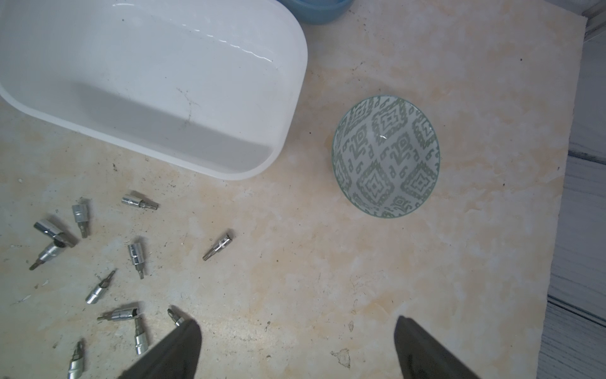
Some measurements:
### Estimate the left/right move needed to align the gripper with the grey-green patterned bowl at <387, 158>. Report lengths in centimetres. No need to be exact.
right by 11 centimetres

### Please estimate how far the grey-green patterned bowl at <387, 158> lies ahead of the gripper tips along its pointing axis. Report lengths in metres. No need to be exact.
0.19 metres

